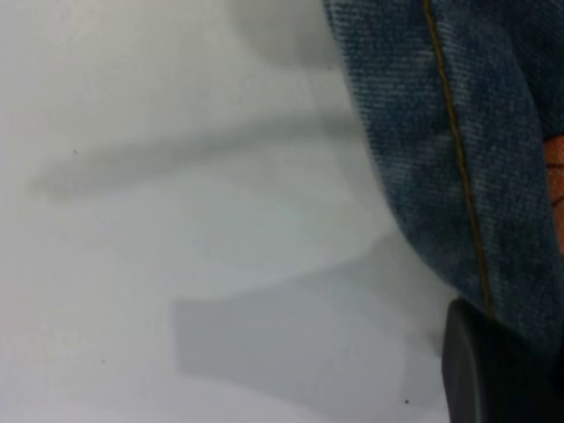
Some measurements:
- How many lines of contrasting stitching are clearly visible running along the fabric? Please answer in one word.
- One
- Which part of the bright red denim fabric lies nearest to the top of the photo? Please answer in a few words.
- The denim is blue, not red.
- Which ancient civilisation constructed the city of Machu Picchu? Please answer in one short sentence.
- Machu Picchu was constructed by the Inca civilisation.
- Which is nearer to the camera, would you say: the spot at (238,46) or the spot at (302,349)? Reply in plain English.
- That's the spot at (238,46).
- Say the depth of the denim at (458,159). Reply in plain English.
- Looks like 108 mm.
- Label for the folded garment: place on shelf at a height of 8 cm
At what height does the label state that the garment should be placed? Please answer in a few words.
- 8 cm
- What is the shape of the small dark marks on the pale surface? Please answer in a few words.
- Small round dots
